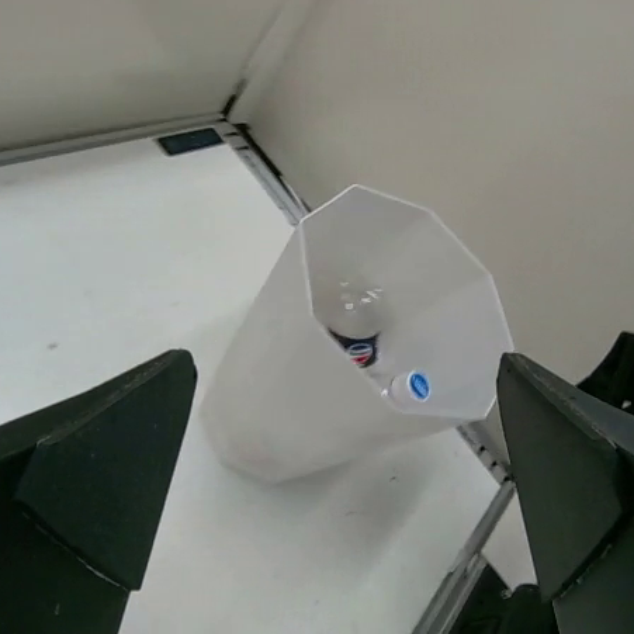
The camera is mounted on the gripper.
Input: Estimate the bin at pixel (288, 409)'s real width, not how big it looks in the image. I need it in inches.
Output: 8.0 inches.
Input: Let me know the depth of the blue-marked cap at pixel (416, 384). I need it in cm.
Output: 50.8 centimetres.
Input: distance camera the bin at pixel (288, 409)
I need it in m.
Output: 0.459 metres.
